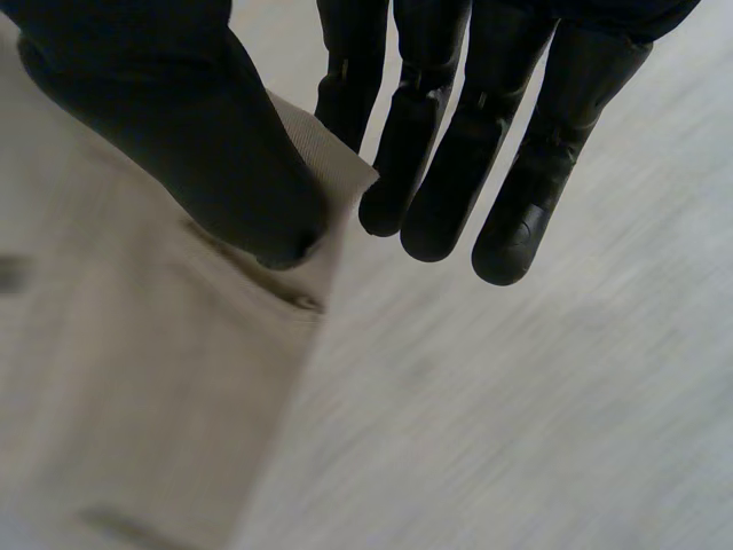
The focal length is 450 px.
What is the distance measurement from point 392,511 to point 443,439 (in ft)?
0.311

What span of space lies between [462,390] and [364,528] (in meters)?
0.183

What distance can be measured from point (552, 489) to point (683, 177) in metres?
0.391

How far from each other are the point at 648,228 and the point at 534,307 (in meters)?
0.164

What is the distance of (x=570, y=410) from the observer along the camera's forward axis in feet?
1.593

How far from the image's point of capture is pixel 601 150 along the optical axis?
0.553 m

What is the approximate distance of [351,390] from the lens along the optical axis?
0.525 m

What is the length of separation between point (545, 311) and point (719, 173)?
0.264 meters

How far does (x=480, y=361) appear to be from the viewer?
512mm

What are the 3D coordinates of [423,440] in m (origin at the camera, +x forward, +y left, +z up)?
(0.499, -0.067, -0.188)

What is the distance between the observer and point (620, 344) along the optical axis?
49.5 cm

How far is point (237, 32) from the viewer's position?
68.6 centimetres

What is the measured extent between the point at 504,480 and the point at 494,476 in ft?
0.037

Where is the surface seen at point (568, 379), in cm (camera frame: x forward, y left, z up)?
(49.4, -22.6, -11.9)

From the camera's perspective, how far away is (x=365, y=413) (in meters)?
0.515

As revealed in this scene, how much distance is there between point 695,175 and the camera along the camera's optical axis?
529 millimetres

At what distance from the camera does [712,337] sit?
19.02 inches

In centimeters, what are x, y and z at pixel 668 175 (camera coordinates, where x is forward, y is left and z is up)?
(53.4, -36.5, 11.4)
